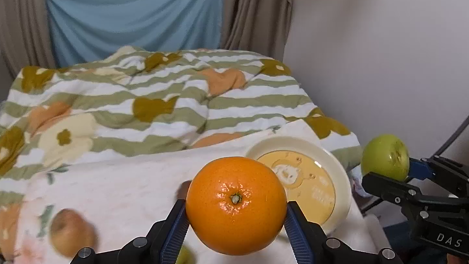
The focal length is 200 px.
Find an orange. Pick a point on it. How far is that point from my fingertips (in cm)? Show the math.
Where the fingertips would meet: pixel (237, 205), depth ≈ 13.1 cm
Orange: pixel (236, 198), depth ≈ 9.4 cm
Ahead = object depth − fingertip depth = 9.4 − 13.1 = -3.7 cm
Right of the fingertips ≈ -0.1 cm
Down from the fingertips ≈ -1.3 cm
Total distance = √(ahead² + right² + down²) = √((-3.7)² + (-0.1)² + (-1.3)²) = 3.9 cm
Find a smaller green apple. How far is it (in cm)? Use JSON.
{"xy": [385, 157], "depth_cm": 13.0}
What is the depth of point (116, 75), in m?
0.794
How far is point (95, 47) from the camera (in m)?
1.020
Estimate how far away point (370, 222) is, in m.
0.272
